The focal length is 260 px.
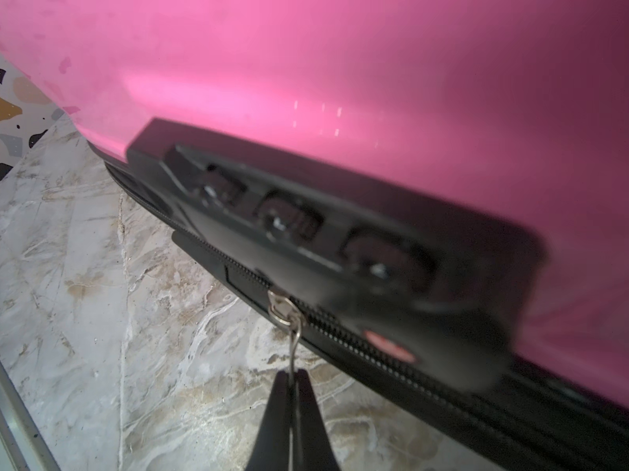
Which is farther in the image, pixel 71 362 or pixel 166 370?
pixel 71 362

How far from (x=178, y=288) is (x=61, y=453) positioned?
0.507 feet

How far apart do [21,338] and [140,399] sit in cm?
19.0

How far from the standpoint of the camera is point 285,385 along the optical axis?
0.268ft

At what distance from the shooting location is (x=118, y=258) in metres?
0.28

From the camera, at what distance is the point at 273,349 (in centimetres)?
20.6

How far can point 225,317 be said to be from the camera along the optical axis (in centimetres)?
22.6

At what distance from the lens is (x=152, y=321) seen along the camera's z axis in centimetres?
23.9

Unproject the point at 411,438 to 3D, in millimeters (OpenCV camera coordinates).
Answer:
(58, 116, 167)

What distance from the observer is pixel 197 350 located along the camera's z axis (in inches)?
8.60

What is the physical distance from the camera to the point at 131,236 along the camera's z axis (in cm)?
29.3

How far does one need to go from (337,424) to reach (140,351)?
0.18 meters

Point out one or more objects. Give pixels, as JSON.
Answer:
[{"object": "lock block", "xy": [327, 228]}, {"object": "silver slider", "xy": [279, 307]}]

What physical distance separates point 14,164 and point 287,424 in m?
0.77

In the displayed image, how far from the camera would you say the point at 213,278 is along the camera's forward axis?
24.5 cm

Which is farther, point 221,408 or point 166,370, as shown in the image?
point 166,370

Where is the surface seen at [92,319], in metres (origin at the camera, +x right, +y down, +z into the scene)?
(-0.231, 0.082, 0.257)

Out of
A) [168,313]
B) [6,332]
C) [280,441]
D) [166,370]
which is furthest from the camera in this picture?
[6,332]
